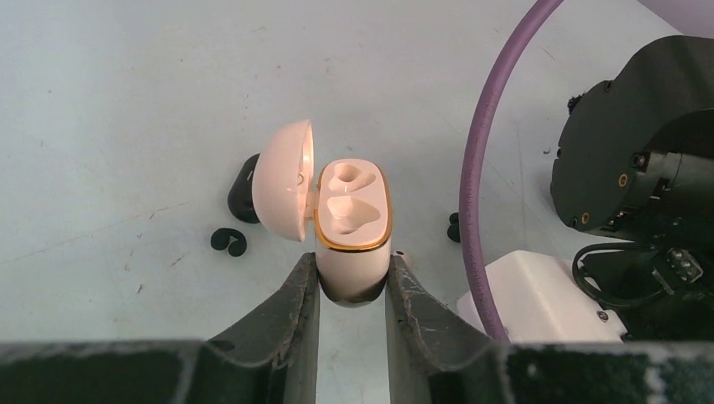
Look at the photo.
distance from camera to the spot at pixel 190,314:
30cm
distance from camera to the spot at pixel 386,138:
42cm
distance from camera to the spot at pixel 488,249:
36cm
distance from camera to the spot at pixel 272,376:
6cm
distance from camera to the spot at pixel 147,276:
31cm
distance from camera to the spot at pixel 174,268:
32cm
